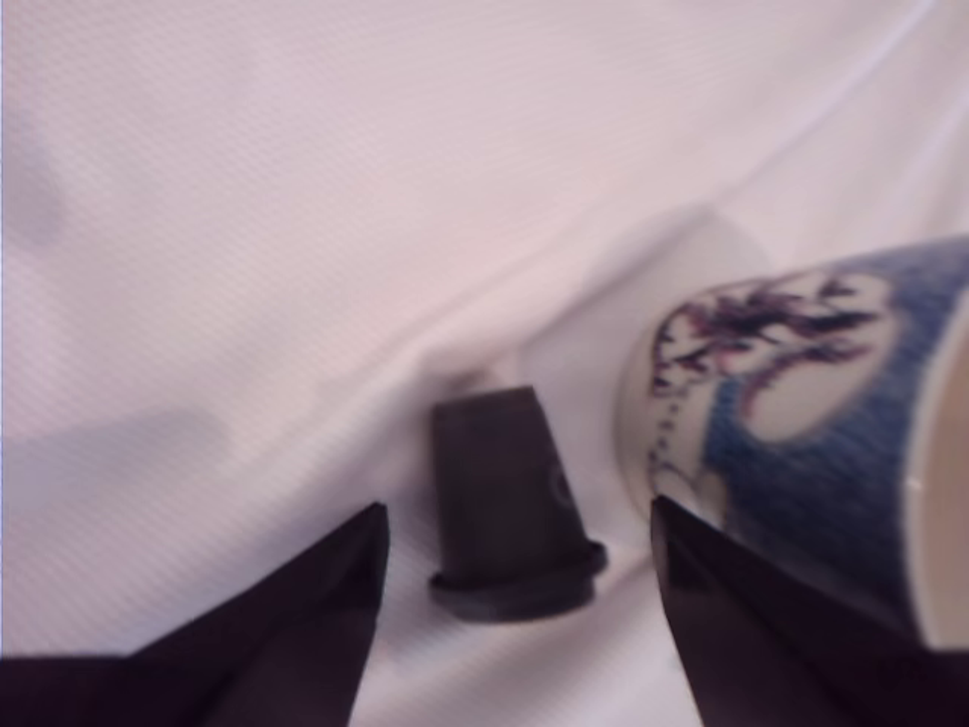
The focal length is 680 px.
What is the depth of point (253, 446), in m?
0.144
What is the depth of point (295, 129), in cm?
14.4
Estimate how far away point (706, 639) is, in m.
0.104
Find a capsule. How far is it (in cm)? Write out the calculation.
Pixel: (507, 508)
Opposite edges: (517, 388), (517, 621)
Apparent size = 621 − 388 = 233 px
True size ≈ 4.7 cm
Depth = focal length × true size / apparent size = 680 × 4.7 / 233 = 13.7 cm
